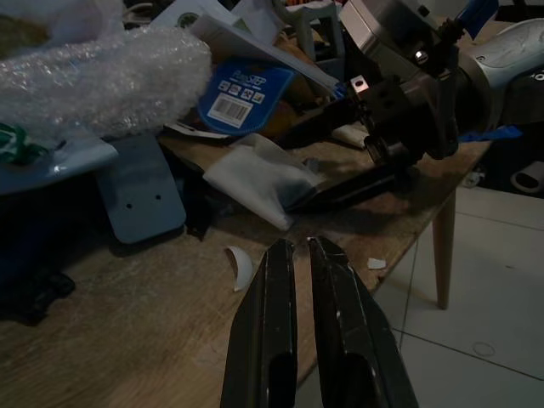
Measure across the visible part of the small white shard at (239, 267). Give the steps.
Real size ≈ 1.5 cm
Opposite edges: (232, 269), (253, 264)
Size in the image = √((253 - 232)² + (269 - 264)²) = 22 px
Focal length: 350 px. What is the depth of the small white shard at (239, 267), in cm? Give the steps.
Depth = focal length · real size / size in the image = 350 · 1.5 / 22 = 23.9 cm
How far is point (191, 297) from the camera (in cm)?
22.3
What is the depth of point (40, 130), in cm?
17.9
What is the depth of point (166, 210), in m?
0.264
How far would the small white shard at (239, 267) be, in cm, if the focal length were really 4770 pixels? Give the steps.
Depth = focal length · real size / size in the image = 4770 · 1.5 / 22 = 325.2 cm
